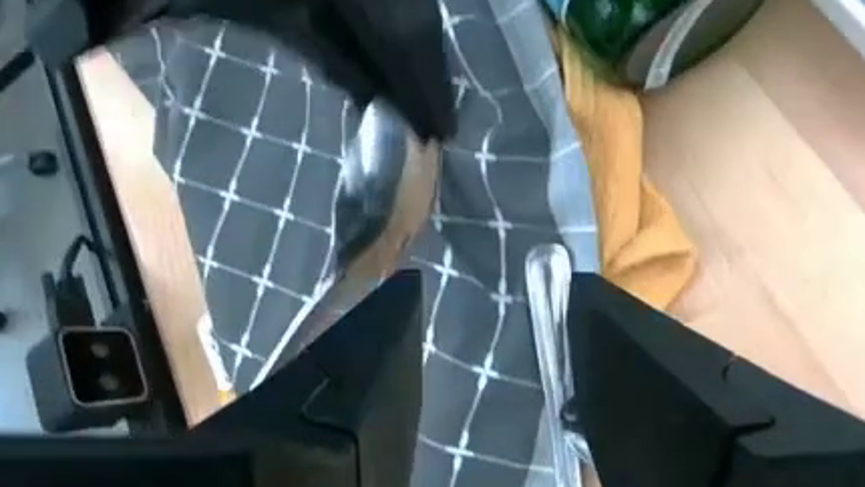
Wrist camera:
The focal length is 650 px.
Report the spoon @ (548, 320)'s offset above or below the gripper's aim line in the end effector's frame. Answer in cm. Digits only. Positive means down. 9.6
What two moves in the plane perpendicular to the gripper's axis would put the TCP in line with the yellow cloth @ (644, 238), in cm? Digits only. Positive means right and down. [7.3, 5.9]
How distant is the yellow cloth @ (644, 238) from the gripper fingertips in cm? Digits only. 17.8
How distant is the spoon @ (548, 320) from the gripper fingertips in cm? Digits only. 17.8
